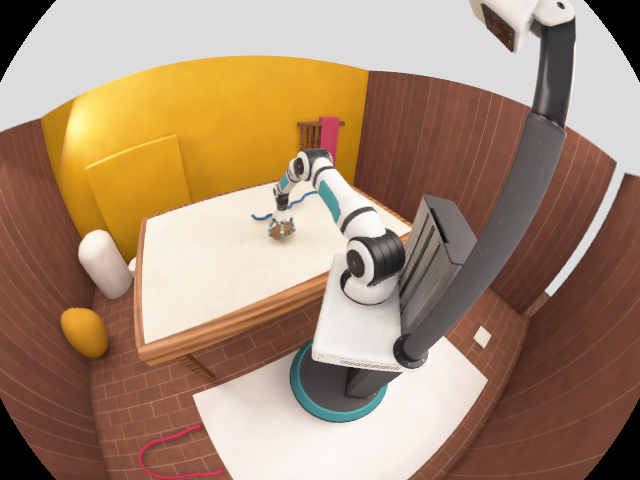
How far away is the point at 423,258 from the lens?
1.470 feet

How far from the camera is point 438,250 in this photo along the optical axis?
37.4 cm

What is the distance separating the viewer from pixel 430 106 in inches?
74.02

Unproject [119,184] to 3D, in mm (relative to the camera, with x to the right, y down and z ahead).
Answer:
(-1949, -539, 1393)

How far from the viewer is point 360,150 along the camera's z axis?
3078 millimetres

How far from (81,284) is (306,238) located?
2420mm

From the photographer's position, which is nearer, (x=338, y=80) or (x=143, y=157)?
(x=143, y=157)

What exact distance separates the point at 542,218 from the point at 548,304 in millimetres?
945

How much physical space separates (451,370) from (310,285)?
54.25 inches

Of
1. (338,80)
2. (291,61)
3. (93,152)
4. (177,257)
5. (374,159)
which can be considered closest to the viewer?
(177,257)

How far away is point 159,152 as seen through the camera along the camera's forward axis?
4.983 feet

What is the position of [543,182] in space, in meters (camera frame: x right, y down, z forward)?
(0.230, -0.059, 0.129)

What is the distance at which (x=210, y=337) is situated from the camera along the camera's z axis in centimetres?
75.2

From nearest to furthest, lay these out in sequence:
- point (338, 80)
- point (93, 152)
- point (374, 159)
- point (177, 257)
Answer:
point (177, 257) < point (93, 152) < point (338, 80) < point (374, 159)

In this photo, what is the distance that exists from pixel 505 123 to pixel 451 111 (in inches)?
24.30

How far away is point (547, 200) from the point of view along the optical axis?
1.148m

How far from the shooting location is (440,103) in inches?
69.42

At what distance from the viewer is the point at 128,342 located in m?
1.160

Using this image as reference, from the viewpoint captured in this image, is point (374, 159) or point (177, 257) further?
point (374, 159)

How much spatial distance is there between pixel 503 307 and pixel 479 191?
4.339 ft

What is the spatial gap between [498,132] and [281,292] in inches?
91.06

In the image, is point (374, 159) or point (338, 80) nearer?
point (338, 80)

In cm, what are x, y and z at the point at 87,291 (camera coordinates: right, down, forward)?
(-246.4, 54.6, 126.0)
